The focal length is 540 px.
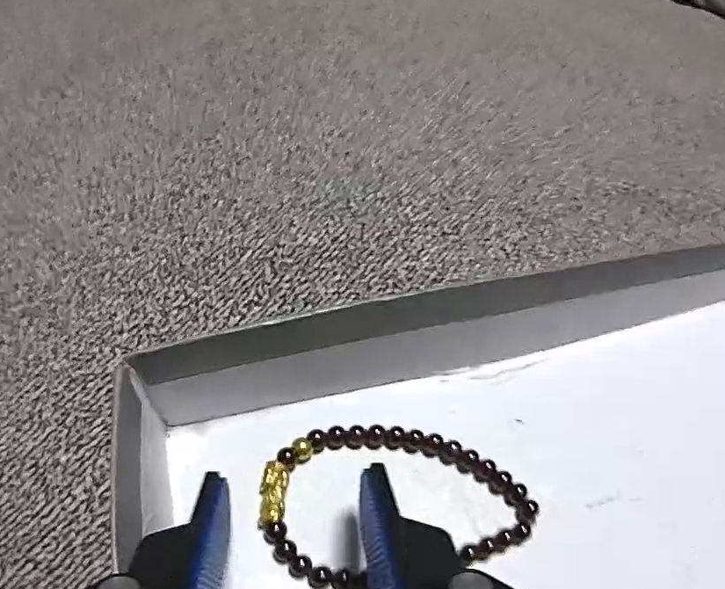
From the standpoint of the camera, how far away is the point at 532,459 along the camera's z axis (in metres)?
0.15

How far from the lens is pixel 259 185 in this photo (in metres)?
0.21

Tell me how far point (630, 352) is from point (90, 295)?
190 mm

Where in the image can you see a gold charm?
[273,500]

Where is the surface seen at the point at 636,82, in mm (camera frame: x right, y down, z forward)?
(200, -155, 333)

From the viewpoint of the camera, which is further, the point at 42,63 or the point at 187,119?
the point at 42,63

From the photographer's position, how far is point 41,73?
0.27 meters

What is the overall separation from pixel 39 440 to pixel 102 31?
29.2 centimetres

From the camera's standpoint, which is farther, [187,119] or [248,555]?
[187,119]

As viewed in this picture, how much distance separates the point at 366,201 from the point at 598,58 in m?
0.26

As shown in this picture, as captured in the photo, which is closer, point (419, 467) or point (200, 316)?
point (419, 467)

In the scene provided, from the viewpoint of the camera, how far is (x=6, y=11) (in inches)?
13.09

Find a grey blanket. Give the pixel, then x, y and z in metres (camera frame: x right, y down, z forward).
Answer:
(122, 169), at (-0.101, -0.056, 0.212)

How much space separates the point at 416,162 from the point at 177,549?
187 millimetres

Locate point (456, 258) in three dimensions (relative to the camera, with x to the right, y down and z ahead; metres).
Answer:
(0.034, -0.013, 0.195)

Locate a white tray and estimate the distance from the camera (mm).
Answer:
(561, 292), 156 mm

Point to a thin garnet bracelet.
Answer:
(474, 459)

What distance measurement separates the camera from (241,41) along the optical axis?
0.30 metres

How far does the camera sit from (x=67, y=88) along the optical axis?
0.838 ft

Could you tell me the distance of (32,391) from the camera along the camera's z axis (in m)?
0.14

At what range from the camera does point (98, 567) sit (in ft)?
0.37
